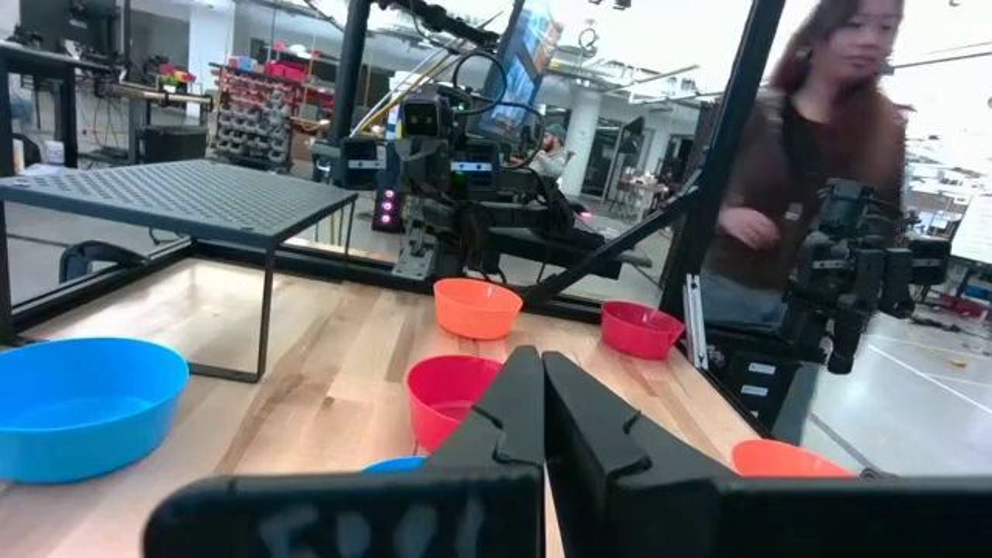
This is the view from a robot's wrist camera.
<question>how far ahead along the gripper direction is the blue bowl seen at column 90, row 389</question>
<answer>0.208 m</answer>
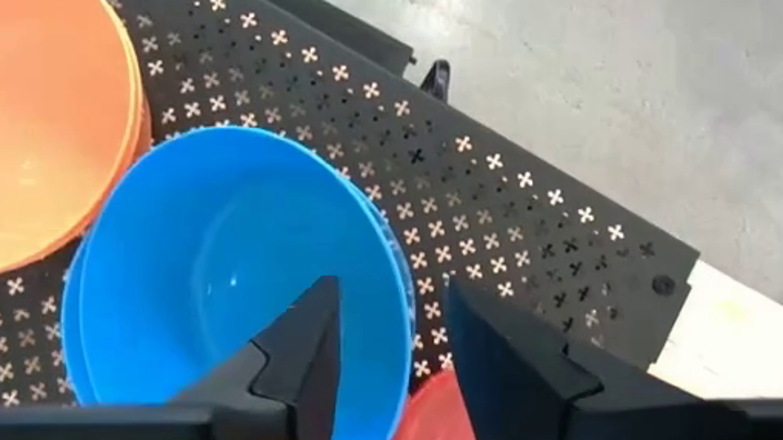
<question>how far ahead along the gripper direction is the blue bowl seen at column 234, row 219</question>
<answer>0.082 m</answer>
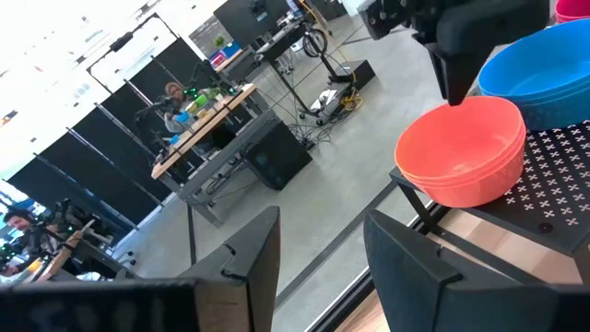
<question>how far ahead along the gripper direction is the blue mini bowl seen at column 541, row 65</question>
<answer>0.264 m</answer>
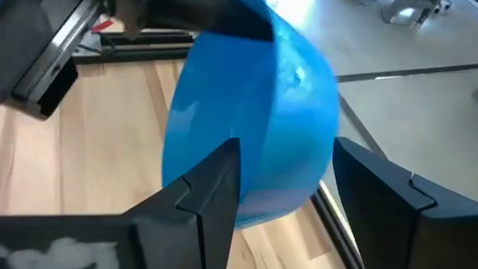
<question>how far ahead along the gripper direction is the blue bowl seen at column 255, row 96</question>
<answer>0.077 m</answer>
